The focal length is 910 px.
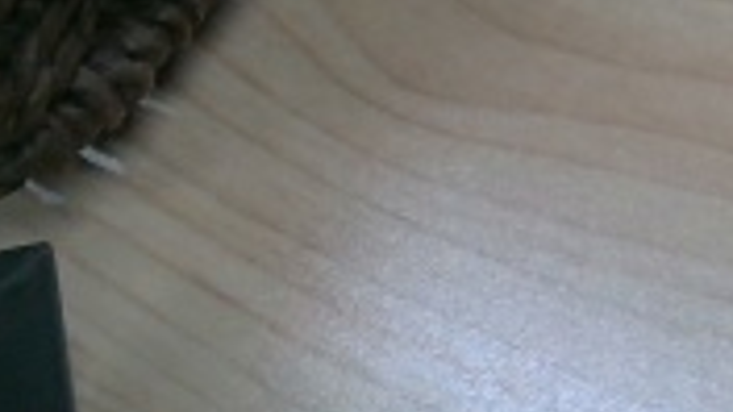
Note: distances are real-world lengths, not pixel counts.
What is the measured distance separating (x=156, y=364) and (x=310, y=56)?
4.5 cm

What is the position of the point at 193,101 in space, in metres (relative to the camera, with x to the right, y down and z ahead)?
(-0.022, -0.013, 0.120)

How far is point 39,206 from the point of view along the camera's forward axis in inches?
4.52

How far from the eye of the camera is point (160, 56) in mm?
111

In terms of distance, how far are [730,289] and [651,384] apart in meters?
0.015

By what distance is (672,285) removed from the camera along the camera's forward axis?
10.4 cm

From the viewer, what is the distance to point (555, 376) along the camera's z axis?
10.0 cm

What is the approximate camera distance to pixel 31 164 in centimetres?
10.4

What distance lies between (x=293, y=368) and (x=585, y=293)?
0.035 m

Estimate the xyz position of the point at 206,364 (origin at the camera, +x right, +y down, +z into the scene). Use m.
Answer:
(-0.018, 0.018, 0.105)

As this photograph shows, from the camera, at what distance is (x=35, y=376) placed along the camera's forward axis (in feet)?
0.265

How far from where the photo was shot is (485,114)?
4.55 inches

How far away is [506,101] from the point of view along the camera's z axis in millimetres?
116

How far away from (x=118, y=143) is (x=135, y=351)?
2.8 centimetres

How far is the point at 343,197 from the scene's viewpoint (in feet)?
0.368

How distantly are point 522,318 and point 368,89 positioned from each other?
36mm

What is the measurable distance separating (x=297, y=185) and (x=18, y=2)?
38 millimetres

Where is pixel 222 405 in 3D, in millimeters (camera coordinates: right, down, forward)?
(-16, 22, 102)
